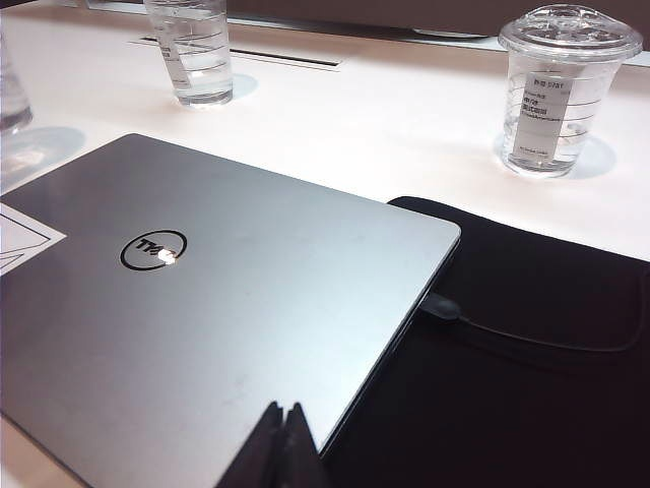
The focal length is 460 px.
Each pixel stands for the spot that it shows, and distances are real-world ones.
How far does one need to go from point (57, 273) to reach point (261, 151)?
221mm

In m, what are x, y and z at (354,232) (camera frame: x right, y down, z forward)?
(0.016, -0.007, 0.300)

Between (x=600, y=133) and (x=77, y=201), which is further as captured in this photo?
(x=600, y=133)

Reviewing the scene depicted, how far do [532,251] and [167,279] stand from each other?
0.762 ft

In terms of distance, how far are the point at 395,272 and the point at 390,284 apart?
10 millimetres

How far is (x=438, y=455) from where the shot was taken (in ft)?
0.659

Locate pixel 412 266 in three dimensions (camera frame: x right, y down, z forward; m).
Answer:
(0.048, 0.014, 0.271)

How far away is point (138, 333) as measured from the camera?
23.9 cm

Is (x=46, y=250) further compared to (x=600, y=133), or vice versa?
(x=600, y=133)

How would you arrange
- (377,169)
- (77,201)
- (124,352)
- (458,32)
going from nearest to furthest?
1. (124,352)
2. (77,201)
3. (377,169)
4. (458,32)

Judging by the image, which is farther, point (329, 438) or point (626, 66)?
point (626, 66)

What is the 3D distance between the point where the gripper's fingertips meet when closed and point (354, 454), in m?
0.122

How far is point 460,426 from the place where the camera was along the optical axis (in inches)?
8.31

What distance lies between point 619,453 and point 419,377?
8.9 cm

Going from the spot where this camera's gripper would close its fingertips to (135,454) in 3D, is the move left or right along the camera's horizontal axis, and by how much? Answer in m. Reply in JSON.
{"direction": "left", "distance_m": 0.070}

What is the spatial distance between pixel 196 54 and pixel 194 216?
10.24 inches

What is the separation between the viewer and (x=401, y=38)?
738mm

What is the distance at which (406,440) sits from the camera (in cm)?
20.7

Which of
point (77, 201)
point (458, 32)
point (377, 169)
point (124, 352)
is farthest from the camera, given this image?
point (458, 32)

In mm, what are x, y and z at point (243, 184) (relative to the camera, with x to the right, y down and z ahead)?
(-67, -45, 356)

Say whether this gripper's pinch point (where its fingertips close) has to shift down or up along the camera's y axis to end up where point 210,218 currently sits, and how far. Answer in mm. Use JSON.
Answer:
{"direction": "up", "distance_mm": 54}

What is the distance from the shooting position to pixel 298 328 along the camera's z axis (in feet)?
0.779

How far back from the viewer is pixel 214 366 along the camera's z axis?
0.221 metres

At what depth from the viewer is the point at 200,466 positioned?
0.184 metres

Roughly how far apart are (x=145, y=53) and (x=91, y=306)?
59.5 cm

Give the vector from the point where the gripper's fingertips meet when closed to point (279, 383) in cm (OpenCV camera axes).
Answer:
(-1.5, 2.8, 11.7)

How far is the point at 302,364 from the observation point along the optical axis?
0.723ft
